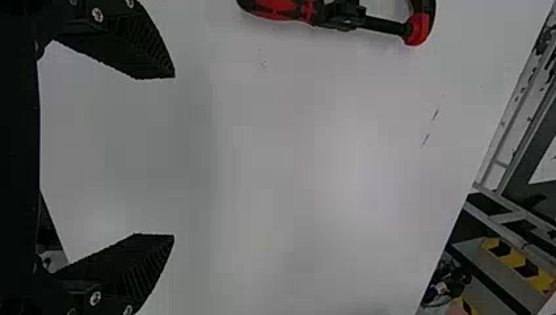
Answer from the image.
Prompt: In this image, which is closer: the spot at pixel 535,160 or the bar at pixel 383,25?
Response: That would be the bar at pixel 383,25.

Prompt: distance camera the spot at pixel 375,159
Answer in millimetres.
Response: It's roughly 387 millimetres from the lens.

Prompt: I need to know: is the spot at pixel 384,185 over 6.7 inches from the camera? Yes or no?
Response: Yes.

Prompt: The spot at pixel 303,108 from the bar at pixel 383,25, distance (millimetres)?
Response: Best guess: 112 millimetres.

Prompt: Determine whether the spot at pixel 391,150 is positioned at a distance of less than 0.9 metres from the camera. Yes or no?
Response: Yes.

